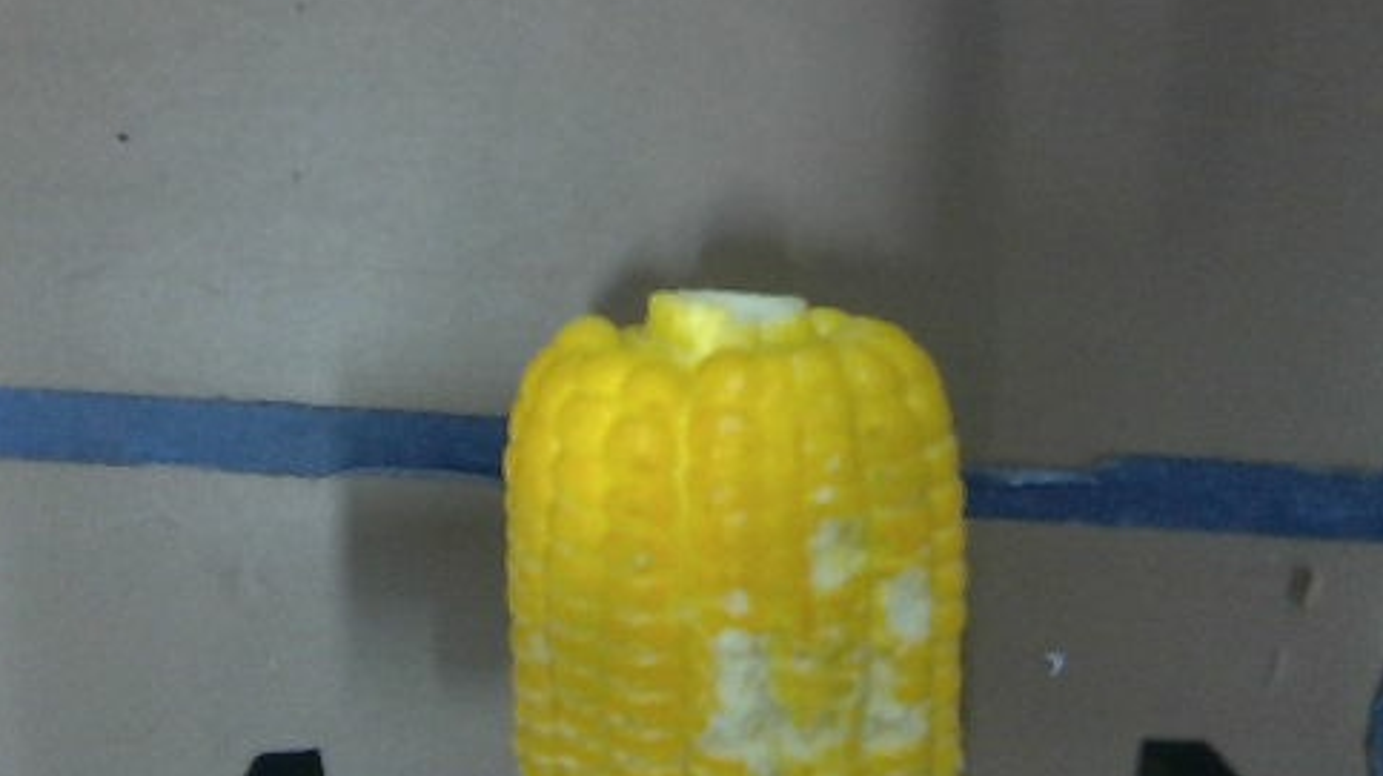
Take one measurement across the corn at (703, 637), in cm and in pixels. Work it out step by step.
Physical size ≈ 4.8 cm
Endpoints: (511, 637), (963, 637)
Size in the image = 963 - 511 = 452 px
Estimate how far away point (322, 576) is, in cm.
18.0
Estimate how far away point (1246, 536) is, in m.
0.173
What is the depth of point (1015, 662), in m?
0.177
